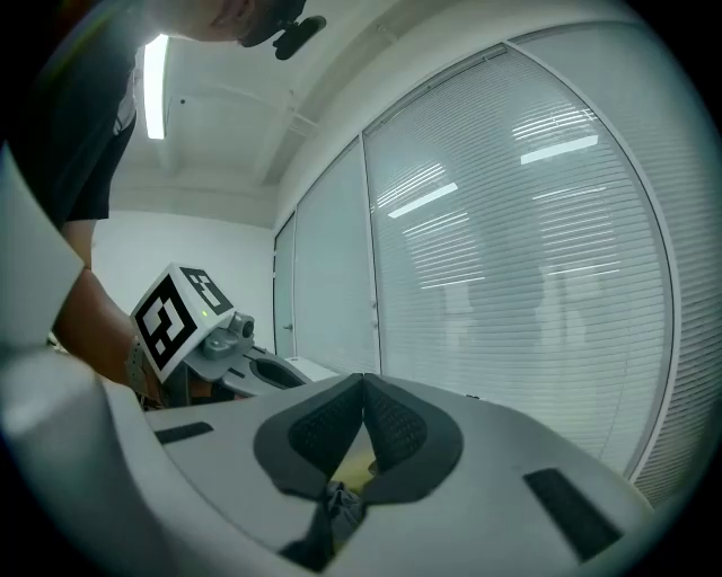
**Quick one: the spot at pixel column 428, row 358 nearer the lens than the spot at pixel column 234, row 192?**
yes

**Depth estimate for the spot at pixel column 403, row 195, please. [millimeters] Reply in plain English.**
Close to 718 mm.

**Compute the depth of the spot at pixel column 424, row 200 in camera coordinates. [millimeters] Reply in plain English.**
About 637 mm from the camera.

